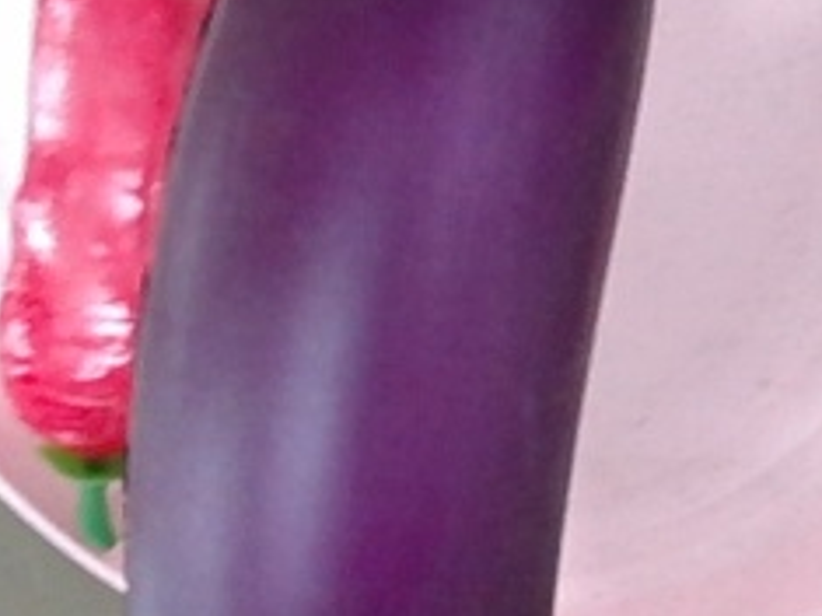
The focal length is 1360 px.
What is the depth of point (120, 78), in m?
0.195
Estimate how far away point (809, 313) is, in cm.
20.8
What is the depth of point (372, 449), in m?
0.093
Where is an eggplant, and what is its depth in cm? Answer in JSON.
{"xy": [407, 124], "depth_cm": 8.8}
